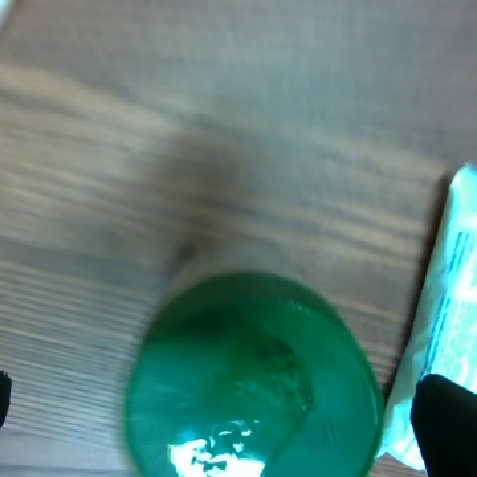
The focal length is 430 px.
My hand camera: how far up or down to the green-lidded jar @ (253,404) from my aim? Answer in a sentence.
Looking through the wrist camera, the vertical separation between the gripper's forward line and the green-lidded jar is 6 millimeters down.

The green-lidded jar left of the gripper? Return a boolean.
False

